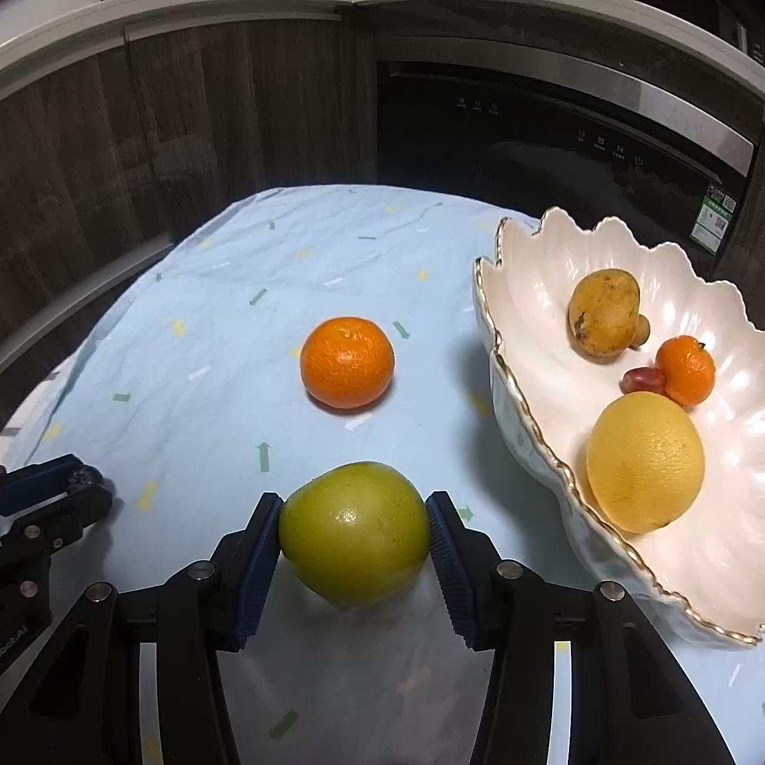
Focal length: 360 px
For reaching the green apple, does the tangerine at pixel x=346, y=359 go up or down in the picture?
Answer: Down.
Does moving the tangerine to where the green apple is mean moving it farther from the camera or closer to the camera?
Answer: Closer.
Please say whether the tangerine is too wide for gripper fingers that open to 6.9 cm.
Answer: No.
